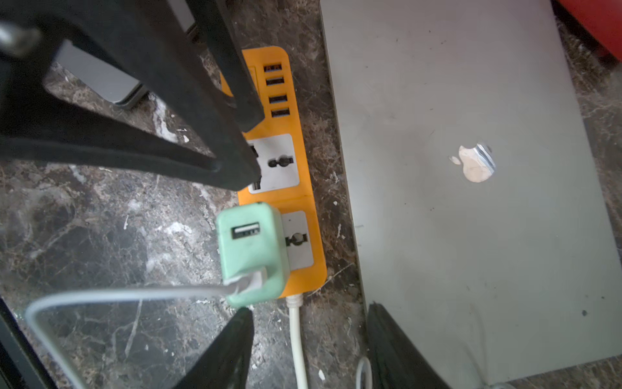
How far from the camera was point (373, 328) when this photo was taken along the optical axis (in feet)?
0.29

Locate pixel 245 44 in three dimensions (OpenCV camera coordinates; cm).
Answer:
(-5.5, -11.8, 18.5)

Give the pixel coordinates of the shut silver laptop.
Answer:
(472, 235)

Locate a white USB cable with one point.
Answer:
(135, 294)

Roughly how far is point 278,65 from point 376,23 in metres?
0.10

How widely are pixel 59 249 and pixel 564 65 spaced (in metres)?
0.43

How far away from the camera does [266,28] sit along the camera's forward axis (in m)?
0.19

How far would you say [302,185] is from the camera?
0.14 m

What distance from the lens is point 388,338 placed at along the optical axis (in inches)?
2.88

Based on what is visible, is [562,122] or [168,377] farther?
[562,122]

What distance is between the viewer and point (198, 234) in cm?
16.6

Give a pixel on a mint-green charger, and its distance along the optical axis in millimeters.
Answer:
(251, 248), 95 millimeters

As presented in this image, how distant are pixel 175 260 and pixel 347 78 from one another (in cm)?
18.6

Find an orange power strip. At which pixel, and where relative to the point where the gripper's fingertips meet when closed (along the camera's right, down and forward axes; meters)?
(303,279), offset (-0.005, 0.001, 0.043)

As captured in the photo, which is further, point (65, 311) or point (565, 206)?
point (565, 206)

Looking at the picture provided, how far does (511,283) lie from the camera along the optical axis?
166mm

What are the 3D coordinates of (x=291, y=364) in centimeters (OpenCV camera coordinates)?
(-1.4, 11.8, 16.1)

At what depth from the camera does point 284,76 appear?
15.3 cm

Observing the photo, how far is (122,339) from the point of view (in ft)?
0.51

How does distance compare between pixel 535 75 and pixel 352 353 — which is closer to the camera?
pixel 352 353

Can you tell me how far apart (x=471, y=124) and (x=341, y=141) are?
0.11 metres
